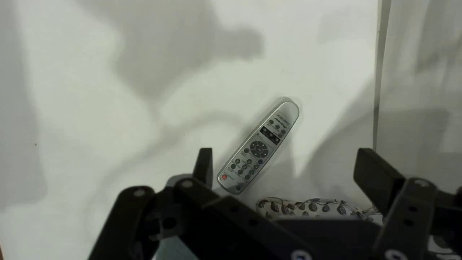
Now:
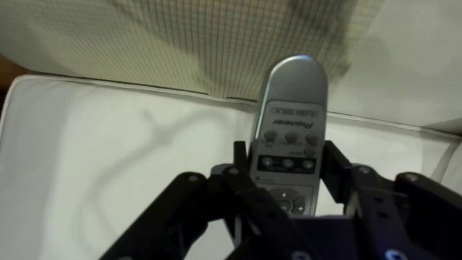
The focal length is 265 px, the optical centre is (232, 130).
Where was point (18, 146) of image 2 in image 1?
out of view
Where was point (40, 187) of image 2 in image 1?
[14, 67]
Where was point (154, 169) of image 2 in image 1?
[129, 20]
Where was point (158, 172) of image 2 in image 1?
[134, 21]
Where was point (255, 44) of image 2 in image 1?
out of view
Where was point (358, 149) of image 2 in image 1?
out of view
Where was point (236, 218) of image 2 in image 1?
on the gripper
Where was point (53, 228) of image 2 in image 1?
[45, 105]
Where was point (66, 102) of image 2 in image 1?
out of view
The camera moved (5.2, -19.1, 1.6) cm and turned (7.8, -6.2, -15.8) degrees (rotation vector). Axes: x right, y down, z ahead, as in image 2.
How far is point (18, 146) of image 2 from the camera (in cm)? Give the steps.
Match in image 1: out of view, so can't triangulate
Estimated depth ≈ 39.5 cm
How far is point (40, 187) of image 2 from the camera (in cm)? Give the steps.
Match in image 1: (14, 67)
Lens distortion: small
Corrected for the turn = (14, 67) rotated by (-7.8, 6.2, 15.8) degrees = (82, 60)
Disparity in y = 60 − 187 = -127 px
Pixels from centre = 60 − 130 = -70 px
Depth = (focal length × move down − pixels from centre × move ahead) / disparity = (265 × (-19.1) − (-70) × 1.6) / (-127) = (-5061.5 − (-112)) / (-127) = -4949.5 / (-127) = 39.0 cm
